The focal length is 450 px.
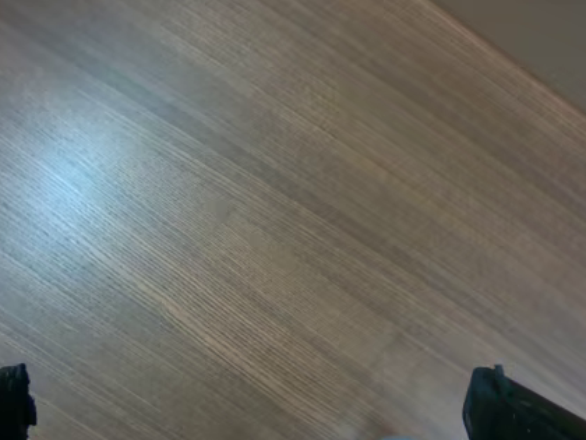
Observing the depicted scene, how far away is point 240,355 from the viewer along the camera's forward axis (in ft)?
1.12

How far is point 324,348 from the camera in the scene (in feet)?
1.18

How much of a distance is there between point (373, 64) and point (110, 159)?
0.828 ft

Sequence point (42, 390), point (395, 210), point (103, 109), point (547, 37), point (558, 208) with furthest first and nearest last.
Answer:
point (547, 37), point (558, 208), point (395, 210), point (103, 109), point (42, 390)

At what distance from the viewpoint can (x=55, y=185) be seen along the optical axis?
0.34 m

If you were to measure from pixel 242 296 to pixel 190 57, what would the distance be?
0.696 feet

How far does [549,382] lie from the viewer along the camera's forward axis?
39.5 cm

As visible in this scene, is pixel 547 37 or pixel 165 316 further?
pixel 547 37

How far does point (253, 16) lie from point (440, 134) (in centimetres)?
20.3

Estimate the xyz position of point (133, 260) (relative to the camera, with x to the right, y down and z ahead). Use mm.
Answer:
(-124, 31, 341)

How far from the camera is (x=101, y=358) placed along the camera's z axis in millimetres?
319

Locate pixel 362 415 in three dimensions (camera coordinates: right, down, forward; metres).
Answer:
(0.053, 0.152, 0.353)

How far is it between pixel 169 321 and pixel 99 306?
0.05m

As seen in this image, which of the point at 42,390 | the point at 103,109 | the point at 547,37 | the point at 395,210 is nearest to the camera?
the point at 42,390

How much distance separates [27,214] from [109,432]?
17.4cm

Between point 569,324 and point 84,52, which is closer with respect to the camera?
point 84,52

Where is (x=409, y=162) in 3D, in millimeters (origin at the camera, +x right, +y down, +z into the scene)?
(102, -51, 416)

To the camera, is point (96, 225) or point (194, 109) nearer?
point (96, 225)

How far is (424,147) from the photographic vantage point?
0.42 meters

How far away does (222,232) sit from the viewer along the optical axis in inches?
14.28

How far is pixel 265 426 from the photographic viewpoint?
33.5cm

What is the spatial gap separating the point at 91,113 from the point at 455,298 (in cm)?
34.1

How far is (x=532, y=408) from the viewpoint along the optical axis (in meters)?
0.08
